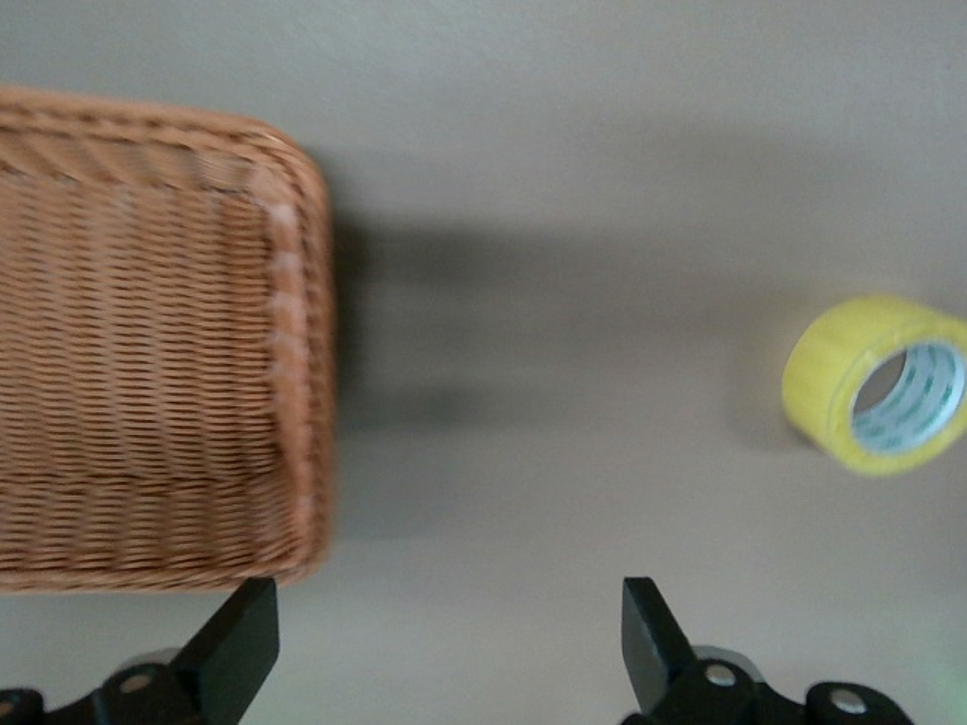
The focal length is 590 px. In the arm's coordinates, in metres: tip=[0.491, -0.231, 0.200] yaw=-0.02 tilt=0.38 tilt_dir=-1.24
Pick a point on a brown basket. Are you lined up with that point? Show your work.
Brown basket: at (153, 348)
Going straight down, the gripper lands at: (423, 332)
Error right in the picture ~ -0.149 m
Error up in the picture ~ 0.003 m
Picture right, in the arm's axes = (cos(yaw), sin(yaw)) = (cos(-0.02), sin(-0.02)) = (1.000, -0.020)
Picture up, in the arm's axes = (-sin(yaw), cos(yaw)) = (0.020, 1.000)
Move = error right * picture right + error up * picture up = -0.149 * (1.000, -0.020) + 0.003 * (0.020, 1.000) = (-0.149, 0.006) m
Target = tip + move = (0.491, -0.231) + (-0.149, 0.006) = (0.342, -0.225) m
Length of the move = sqrt((-0.149)**2 + 0.006**2) = 0.149 m
Lined up (within 0.02 m)? 0.149 >= 0.02, so no
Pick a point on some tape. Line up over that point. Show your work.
Tape: at (827, 384)
Going straight down, the gripper lands at: (423, 332)
Error right in the picture ~ 0.244 m
Error up in the picture ~ -0.038 m
Picture right, in the arm's axes = (cos(yaw), sin(yaw)) = (cos(-0.02), sin(-0.02)) = (1.000, -0.020)
Picture up, in the arm's axes = (-sin(yaw), cos(yaw)) = (0.020, 1.000)
Move = error right * picture right + error up * picture up = 0.244 * (1.000, -0.020) + (-0.038) * (0.020, 1.000) = (0.243, -0.043) m
Target = tip + move = (0.491, -0.231) + (0.243, -0.043) = (0.734, -0.274) m
Length of the move = sqrt(0.243**2 + (-0.043)**2) = 0.247 m
Lined up before moving (within 0.02 m)? 0.247 >= 0.02, so no
